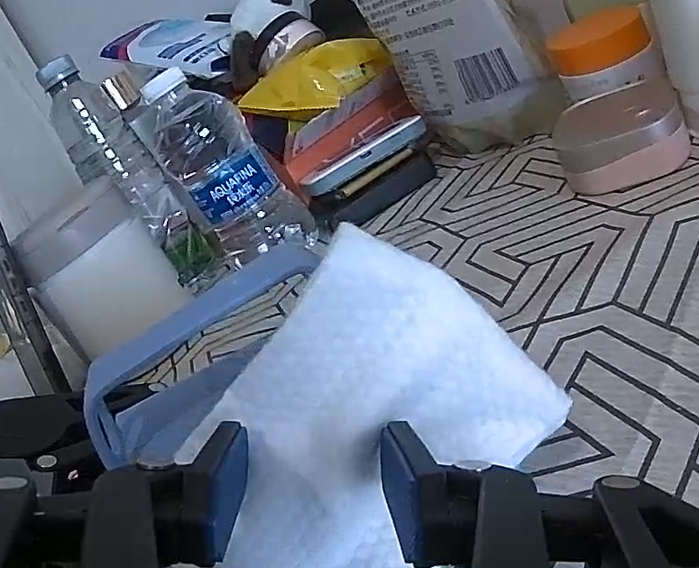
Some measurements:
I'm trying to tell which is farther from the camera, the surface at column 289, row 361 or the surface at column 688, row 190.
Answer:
The surface at column 688, row 190.
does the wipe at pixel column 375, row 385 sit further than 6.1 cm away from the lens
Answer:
Yes.
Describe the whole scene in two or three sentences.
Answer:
Two dark gripper jaws reach in from the bottom of the view, with a white textured sheet and a blue plastic frame-like object just beyond them. The surface has a light covering with dark geometric lines. Towards the back are clear plastic bottles, jars, a yellow packet, a stack of flat items and a bag with a barcode.
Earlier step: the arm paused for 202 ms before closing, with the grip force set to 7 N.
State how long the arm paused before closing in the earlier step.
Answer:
202 ms
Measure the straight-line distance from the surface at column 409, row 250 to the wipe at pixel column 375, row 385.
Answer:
Around 25.4 cm.
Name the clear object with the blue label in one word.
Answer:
Bottle
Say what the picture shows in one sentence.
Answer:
A white, textured cloth or wipe lies in front of a robot gripper's dark jaws, with bottles, jars and packets on a patterned surface behind it.
